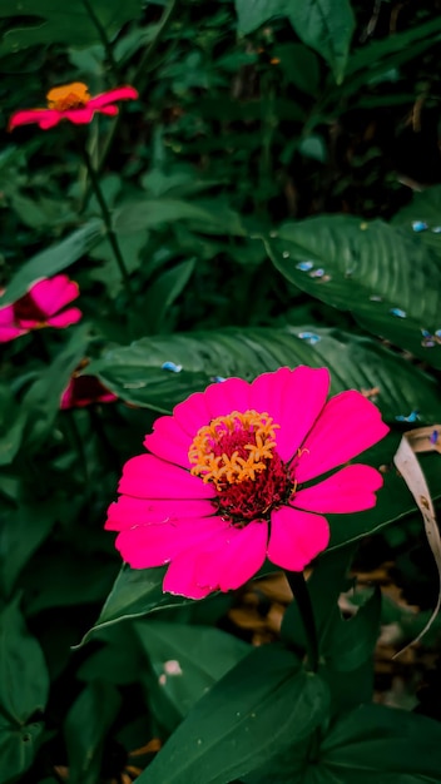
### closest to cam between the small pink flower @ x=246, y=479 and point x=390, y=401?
The small pink flower @ x=246, y=479.

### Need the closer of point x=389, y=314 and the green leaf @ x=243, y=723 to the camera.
The green leaf @ x=243, y=723.

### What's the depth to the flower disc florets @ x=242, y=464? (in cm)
26.5 cm.

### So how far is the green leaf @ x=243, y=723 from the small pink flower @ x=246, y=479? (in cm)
5.8 cm.

